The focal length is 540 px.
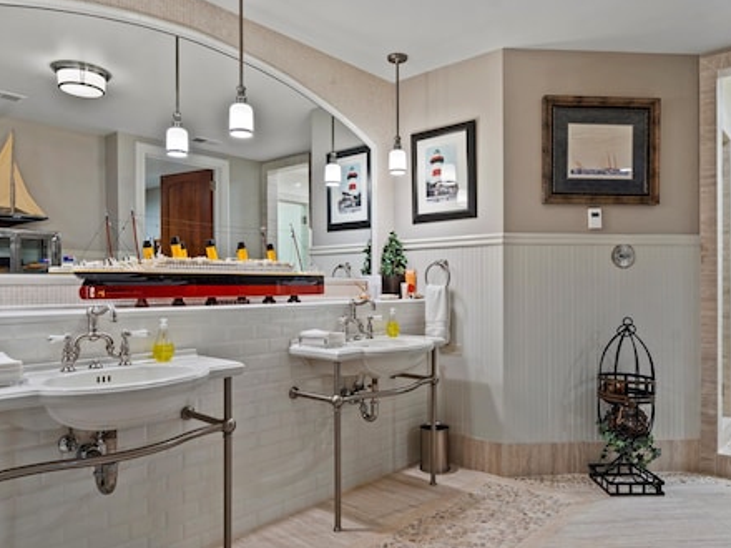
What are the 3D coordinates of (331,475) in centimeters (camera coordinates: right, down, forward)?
(-18, 107, 285)

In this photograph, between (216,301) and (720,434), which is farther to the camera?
(720,434)

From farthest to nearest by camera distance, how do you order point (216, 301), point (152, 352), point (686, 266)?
point (686, 266), point (216, 301), point (152, 352)

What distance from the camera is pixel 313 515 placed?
8.65 ft

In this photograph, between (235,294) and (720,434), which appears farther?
(720,434)

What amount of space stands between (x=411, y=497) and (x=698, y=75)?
116 inches

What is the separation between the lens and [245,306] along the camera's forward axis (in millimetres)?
2487

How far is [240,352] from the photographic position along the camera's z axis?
2.45 m

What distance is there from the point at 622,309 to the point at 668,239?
19.5 inches

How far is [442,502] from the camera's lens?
9.08ft

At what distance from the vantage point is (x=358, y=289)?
3.49 metres

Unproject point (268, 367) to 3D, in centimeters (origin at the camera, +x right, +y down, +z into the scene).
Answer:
(-45, 44, 256)

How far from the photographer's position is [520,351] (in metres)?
3.14

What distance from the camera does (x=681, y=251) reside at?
10.3 feet

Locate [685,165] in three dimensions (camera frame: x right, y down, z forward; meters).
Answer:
(1.91, -0.65, 3.14)

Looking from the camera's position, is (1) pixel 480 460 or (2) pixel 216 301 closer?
(2) pixel 216 301

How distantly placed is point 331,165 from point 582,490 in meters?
2.38

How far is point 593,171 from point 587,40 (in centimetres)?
74

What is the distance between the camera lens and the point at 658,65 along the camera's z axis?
10.4 ft

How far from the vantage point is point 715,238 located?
3092mm

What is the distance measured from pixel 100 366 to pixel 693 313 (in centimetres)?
313

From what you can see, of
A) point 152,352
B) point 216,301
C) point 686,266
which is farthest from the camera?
point 686,266

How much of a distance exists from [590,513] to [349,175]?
236cm
